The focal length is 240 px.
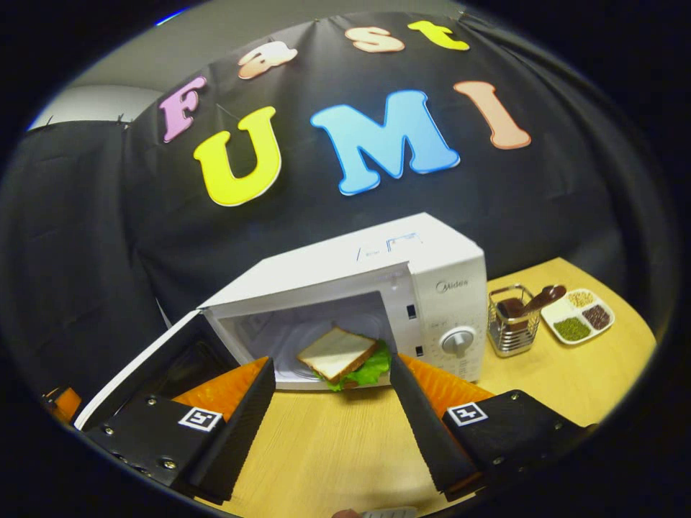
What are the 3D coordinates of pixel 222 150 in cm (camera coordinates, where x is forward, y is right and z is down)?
(58.1, -38.4, -39.8)

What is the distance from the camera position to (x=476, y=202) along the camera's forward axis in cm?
54.6

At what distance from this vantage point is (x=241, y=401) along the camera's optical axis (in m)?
0.081

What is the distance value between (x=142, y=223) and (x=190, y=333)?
810 mm

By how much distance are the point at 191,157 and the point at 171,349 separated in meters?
0.733

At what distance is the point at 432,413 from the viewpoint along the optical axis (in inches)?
2.87

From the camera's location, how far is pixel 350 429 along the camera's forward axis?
24.3 centimetres

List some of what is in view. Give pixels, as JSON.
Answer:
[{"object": "divided dish", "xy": [576, 316]}, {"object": "wire holder", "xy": [512, 329]}]

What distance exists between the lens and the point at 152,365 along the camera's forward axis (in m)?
0.161

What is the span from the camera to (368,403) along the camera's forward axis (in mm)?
290

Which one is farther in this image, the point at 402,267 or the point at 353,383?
the point at 353,383

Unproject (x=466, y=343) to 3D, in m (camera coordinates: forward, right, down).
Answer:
(0.239, 0.151, 0.116)

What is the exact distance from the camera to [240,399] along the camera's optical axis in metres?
0.083

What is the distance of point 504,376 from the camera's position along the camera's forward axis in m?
0.253

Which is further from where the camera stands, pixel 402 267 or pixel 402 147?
pixel 402 147

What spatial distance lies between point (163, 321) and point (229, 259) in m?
0.490

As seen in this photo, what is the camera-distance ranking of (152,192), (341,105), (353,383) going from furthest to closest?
(152,192) > (341,105) > (353,383)

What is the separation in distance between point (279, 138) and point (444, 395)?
0.708 meters
